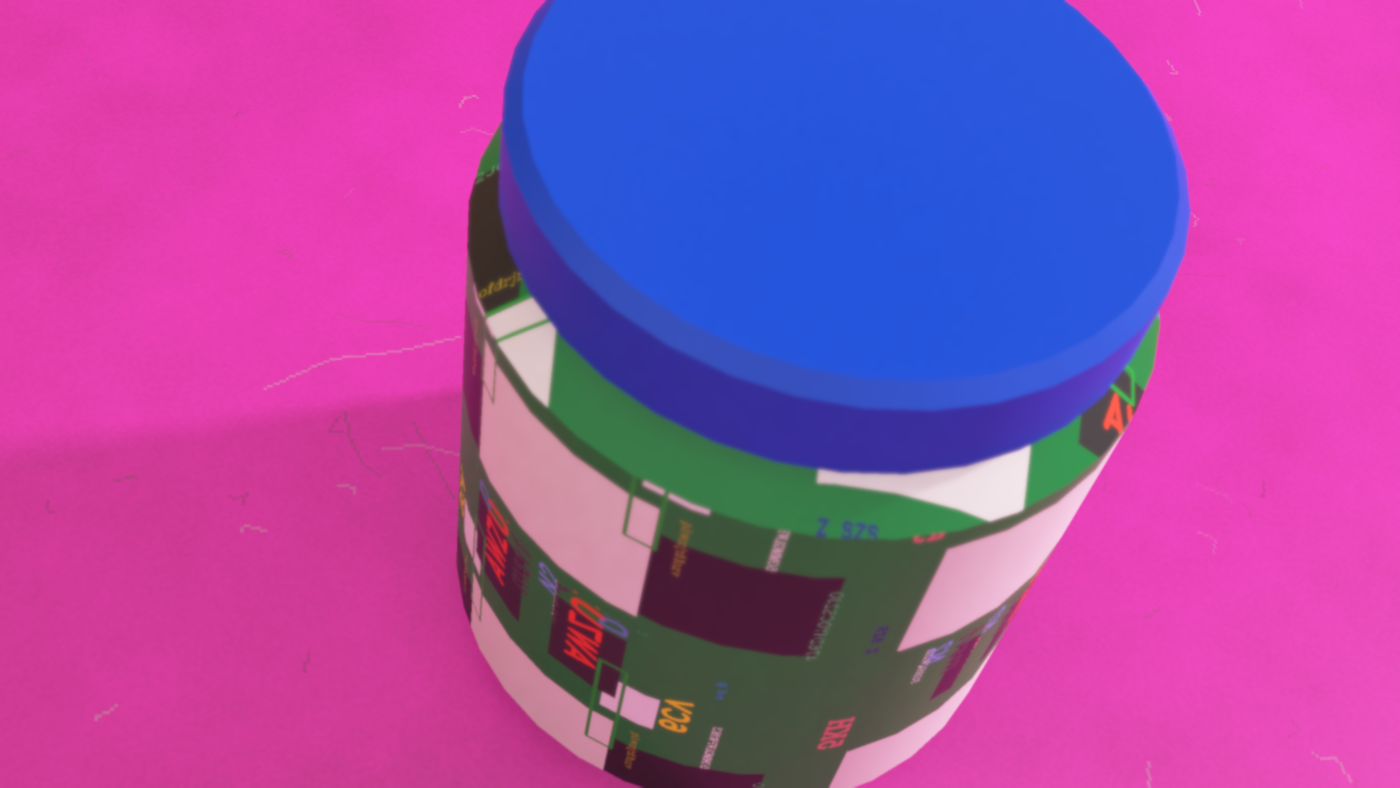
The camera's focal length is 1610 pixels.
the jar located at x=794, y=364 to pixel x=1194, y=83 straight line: 21.6cm.
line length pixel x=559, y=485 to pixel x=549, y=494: 0.4cm.
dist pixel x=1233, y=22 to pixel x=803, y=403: 23.9cm.
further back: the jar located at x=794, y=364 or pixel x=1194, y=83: Pixel x=1194, y=83.
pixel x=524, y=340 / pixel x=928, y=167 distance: 4.7cm.
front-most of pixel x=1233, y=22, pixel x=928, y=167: Pixel x=928, y=167.
